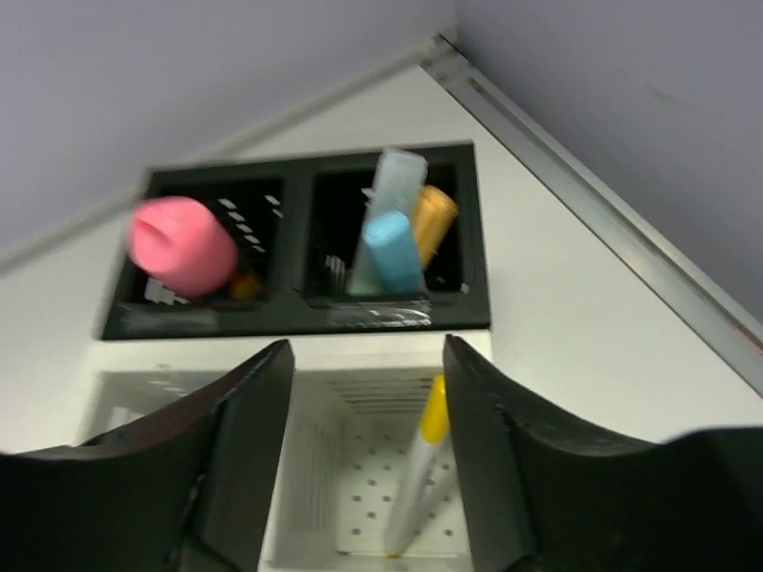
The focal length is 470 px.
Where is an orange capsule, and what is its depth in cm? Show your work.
Pixel: (432, 221)
Opposite edges: (413, 218), (444, 236)
Size in the image = √((444 − 413)² + (236 − 218)²) = 36 px
True size ≈ 1.9 cm
Depth = focal length × true size / size in the image = 470 × 1.9 / 36 = 24.8 cm
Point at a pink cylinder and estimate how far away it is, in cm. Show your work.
Pixel: (181, 244)
Opposite edges: (135, 209), (227, 278)
Size in the image = √((227 − 135)² + (278 − 209)²) = 115 px
True size ≈ 5.2 cm
Depth = focal length × true size / size in the image = 470 × 5.2 / 115 = 21.3 cm
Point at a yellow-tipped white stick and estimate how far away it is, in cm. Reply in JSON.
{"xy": [416, 477], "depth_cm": 21.6}
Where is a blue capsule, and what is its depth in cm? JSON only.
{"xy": [391, 250], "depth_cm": 21.8}
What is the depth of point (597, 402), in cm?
30.3
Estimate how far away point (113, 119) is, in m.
0.414
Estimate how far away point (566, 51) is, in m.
0.387
